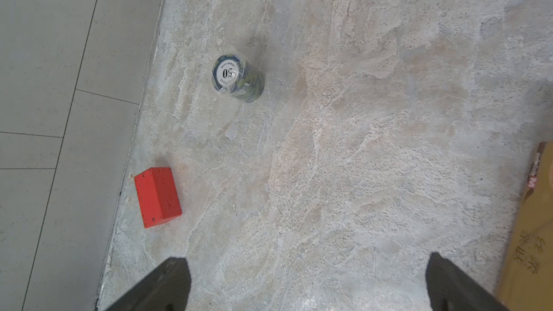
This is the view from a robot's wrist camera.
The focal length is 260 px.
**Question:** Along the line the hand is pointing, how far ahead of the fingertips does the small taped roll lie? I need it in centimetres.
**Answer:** 18.3

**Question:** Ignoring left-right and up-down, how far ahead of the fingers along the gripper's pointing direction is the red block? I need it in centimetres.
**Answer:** 15.6

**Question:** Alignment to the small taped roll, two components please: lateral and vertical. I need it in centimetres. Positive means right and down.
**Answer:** (-7.1, -0.6)

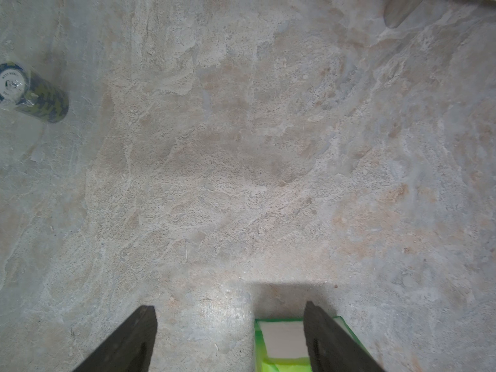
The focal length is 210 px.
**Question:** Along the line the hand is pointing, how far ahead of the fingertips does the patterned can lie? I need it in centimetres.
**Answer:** 14.6

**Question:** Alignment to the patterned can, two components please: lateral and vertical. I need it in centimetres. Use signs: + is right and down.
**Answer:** (-18.9, -8.0)

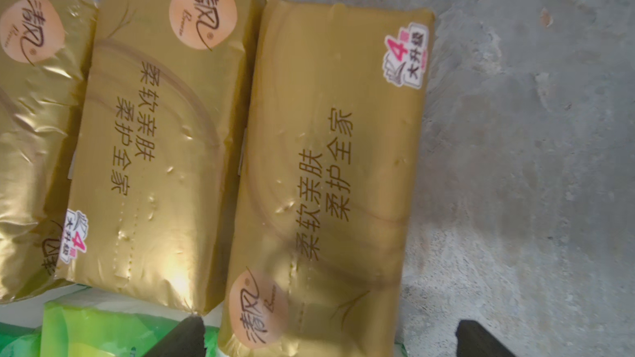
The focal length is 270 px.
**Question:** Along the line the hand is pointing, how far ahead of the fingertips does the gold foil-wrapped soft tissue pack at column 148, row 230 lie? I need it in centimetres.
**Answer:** 3.9

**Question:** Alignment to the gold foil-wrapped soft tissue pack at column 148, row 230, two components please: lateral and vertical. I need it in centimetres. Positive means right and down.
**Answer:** (-8.4, -0.9)

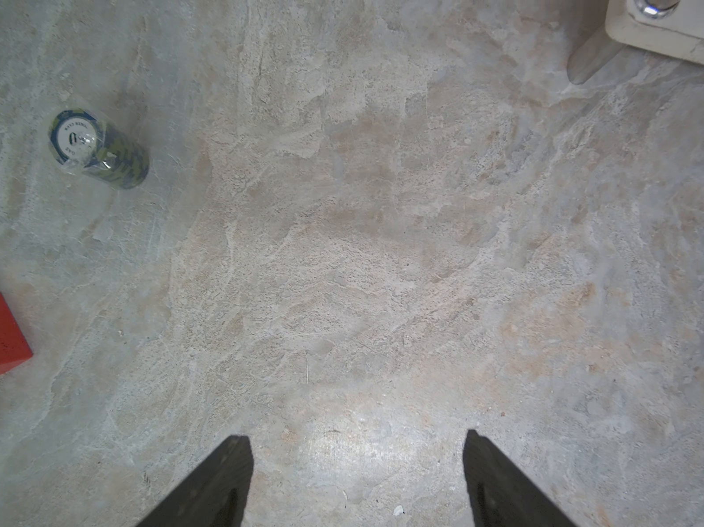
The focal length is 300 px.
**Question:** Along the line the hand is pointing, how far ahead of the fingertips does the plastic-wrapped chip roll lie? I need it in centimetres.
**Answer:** 15.1

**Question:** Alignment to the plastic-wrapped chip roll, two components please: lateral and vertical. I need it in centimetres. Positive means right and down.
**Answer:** (-17.9, -6.9)

